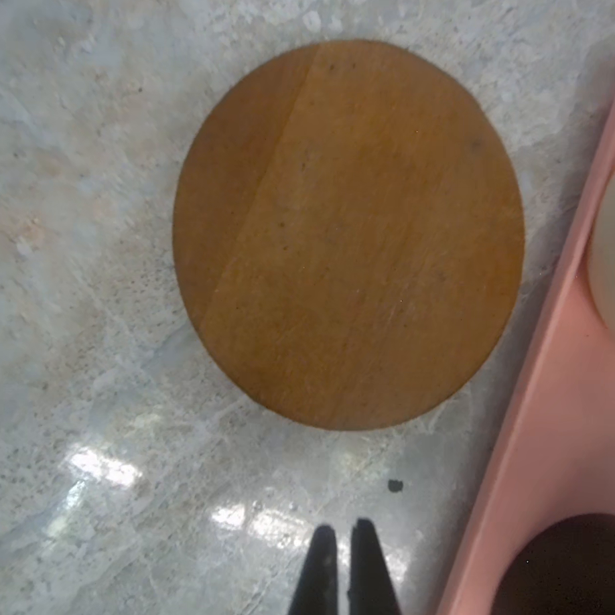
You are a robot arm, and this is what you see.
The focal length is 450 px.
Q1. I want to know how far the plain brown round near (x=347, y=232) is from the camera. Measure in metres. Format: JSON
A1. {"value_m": 0.136}

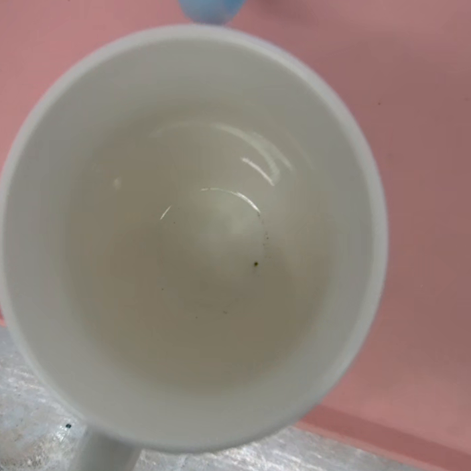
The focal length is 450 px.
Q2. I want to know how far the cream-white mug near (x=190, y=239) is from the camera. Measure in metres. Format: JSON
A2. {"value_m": 0.193}

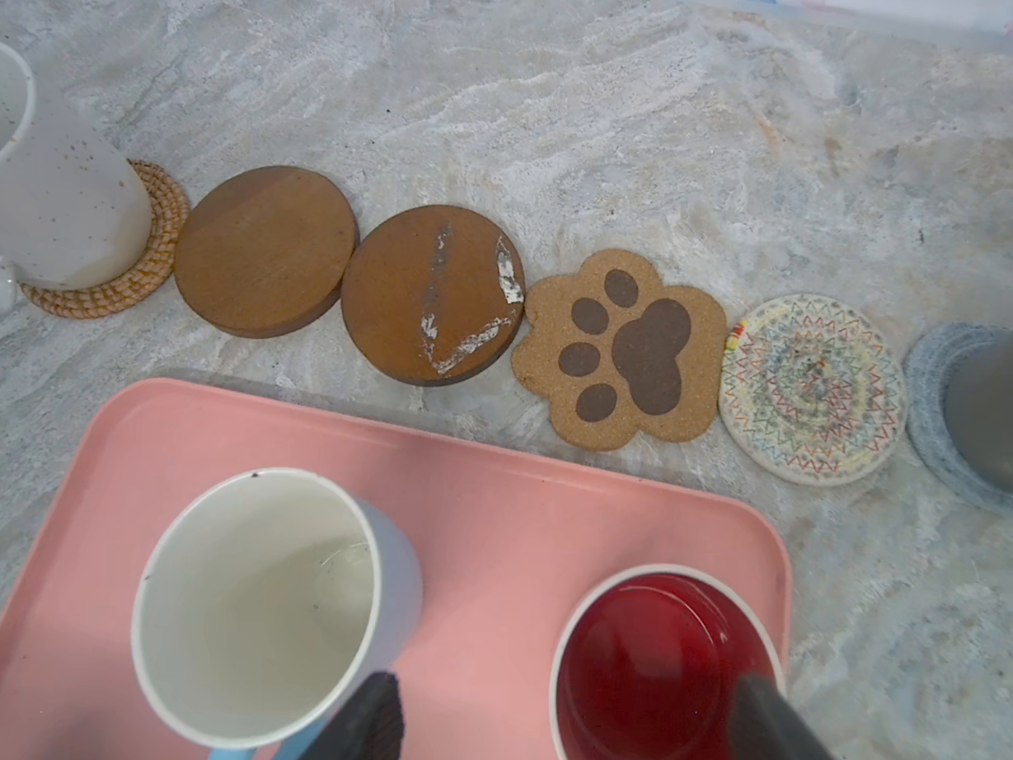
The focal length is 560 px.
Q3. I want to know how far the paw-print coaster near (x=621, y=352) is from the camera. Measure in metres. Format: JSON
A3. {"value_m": 0.333}

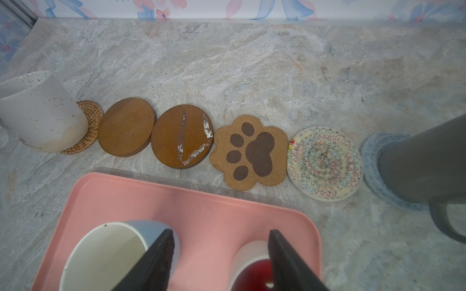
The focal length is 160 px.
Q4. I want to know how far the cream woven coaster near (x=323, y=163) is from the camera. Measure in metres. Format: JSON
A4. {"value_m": 0.246}

